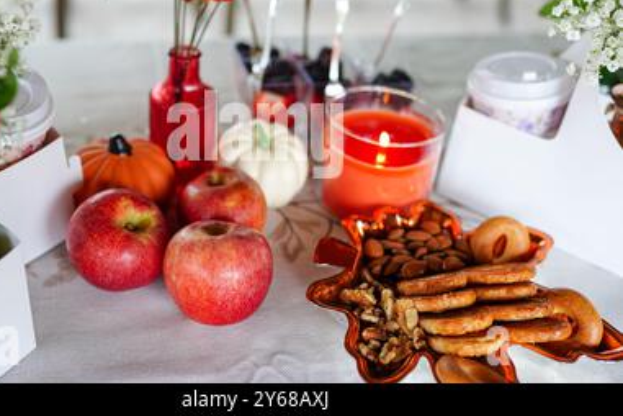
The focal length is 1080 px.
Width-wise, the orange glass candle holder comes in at 4.1 inches.
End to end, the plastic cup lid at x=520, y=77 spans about 3.5 inches.
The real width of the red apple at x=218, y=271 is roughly 3.1 inches.
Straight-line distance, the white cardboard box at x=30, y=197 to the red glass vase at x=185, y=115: 6.1 inches.
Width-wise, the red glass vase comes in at 2.2 inches.
